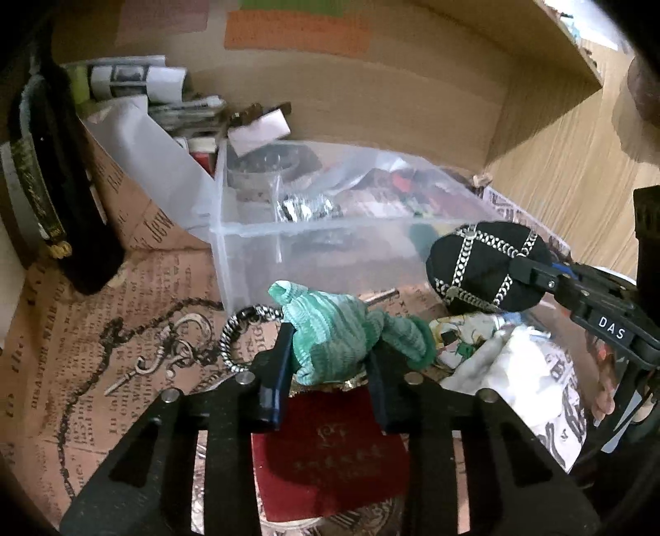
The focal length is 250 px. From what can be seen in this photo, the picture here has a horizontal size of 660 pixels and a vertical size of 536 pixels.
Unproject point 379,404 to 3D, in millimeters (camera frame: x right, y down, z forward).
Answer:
(16, 46, 74)

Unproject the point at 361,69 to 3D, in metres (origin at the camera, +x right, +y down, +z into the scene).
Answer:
(0.046, -0.292, 0.291)

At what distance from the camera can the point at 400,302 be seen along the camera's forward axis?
0.202 metres

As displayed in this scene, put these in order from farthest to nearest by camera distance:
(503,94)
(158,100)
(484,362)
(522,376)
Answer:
(503,94) > (158,100) > (484,362) > (522,376)

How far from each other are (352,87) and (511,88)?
0.347 meters

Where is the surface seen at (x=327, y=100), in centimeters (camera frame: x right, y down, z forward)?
(-0.4, -24.6, 31.7)

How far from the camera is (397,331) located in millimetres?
119

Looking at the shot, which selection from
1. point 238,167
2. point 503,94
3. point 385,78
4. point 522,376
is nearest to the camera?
point 522,376

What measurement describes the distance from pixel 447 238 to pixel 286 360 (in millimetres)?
145

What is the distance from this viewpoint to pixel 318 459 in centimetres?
9.7

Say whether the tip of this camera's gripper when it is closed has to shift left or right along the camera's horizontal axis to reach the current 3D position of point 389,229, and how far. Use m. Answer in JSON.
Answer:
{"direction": "right", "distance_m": 0.037}

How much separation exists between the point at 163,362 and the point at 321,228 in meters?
0.132

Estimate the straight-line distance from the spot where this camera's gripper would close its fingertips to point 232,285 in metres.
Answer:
0.062

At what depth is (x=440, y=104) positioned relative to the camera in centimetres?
34.7

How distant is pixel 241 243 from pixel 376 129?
0.347 metres

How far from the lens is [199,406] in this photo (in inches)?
2.56

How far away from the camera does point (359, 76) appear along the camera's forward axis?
0.298 metres

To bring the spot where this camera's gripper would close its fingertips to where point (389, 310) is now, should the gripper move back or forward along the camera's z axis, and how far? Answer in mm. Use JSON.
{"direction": "forward", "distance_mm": 64}

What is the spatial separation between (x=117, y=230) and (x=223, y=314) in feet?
0.492

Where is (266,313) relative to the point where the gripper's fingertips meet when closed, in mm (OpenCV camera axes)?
(-43, -3, 36)

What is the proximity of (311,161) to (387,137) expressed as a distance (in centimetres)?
18.4

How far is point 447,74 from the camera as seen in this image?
12.03 inches

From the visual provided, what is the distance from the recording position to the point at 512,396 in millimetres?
96

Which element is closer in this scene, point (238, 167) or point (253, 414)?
point (253, 414)

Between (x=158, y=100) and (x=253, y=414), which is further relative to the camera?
(x=158, y=100)

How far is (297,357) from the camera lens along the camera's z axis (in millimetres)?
95

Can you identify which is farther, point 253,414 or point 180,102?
point 180,102
